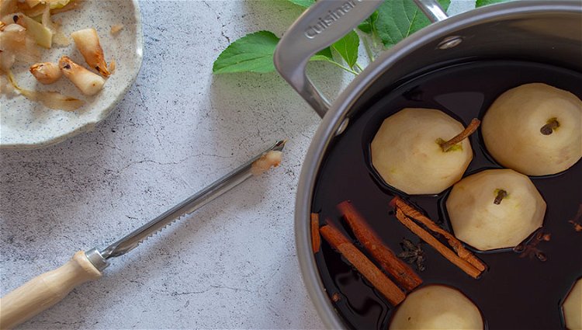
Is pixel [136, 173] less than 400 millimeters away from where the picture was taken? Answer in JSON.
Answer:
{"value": false}
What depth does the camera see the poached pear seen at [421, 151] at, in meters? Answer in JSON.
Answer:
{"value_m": 0.567}
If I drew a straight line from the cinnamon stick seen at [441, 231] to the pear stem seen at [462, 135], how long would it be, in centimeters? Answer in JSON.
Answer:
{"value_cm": 7.3}
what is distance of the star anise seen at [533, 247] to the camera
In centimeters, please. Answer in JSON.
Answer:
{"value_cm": 60.3}
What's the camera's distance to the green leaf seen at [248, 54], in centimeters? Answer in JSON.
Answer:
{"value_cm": 63.5}
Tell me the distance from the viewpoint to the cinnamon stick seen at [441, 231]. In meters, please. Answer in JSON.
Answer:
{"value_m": 0.593}
